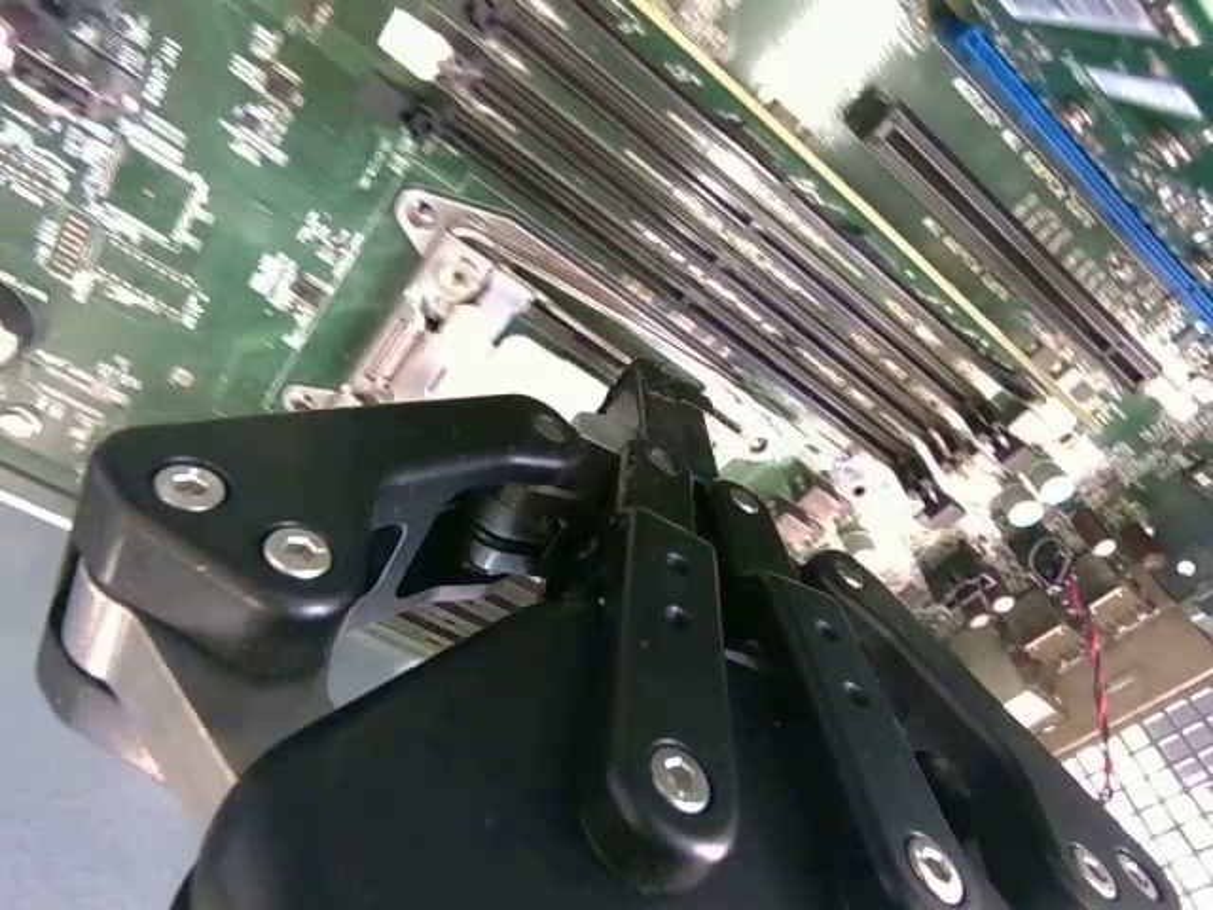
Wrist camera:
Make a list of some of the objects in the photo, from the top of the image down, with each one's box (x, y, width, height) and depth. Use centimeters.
green computer motherboard: [0, 0, 1213, 631]; 15.8 cm
red twisted wire: [1065, 574, 49, 228]; 18.6 cm

